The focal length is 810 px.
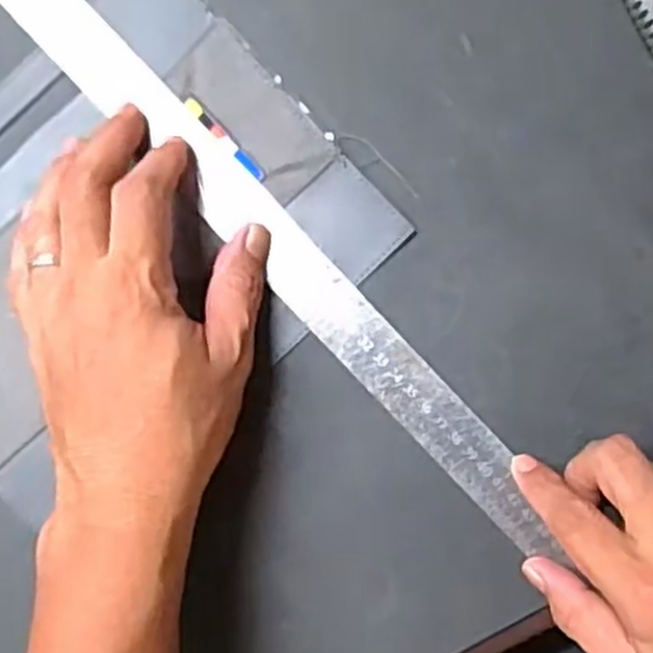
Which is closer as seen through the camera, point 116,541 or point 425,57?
point 116,541

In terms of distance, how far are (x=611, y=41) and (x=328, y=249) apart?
0.160 metres

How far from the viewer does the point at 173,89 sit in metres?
0.401

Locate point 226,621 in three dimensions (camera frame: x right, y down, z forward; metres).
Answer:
(-0.045, 0.139, 0.385)

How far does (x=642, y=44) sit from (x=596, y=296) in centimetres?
11.5

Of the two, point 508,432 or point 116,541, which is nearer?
point 116,541

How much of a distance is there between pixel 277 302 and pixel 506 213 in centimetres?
11.3

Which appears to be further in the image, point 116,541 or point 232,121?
point 232,121

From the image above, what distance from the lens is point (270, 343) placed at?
0.388 metres

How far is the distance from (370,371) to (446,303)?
47 millimetres

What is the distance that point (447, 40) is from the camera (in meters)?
0.384

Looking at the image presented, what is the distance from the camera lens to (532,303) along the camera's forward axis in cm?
36.5

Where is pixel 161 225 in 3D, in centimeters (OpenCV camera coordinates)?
(-6.3, -4.0, 35.6)

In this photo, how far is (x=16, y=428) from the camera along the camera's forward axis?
1.329ft

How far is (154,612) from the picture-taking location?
0.324 meters

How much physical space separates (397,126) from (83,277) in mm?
151

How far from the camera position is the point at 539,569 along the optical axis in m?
0.347

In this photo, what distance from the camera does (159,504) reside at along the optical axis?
33.0 cm

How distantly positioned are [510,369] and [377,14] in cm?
17.5

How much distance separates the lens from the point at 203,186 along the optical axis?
1.307 feet

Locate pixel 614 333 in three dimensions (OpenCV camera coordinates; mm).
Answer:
(133, 3, 357)
